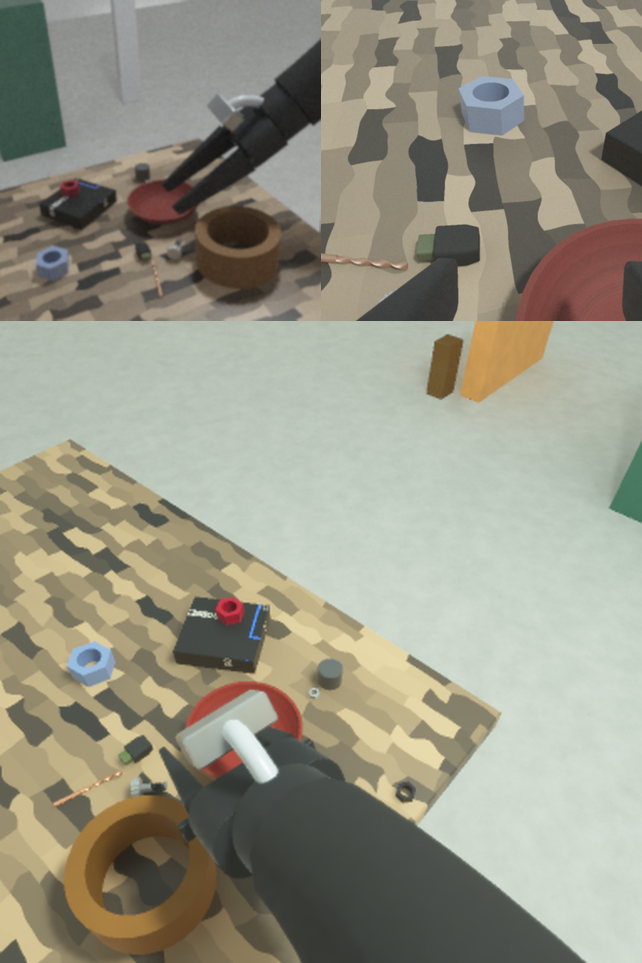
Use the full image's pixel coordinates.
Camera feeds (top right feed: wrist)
the drill bit offset left or right of the gripper (inches; use signs: + is right): -4
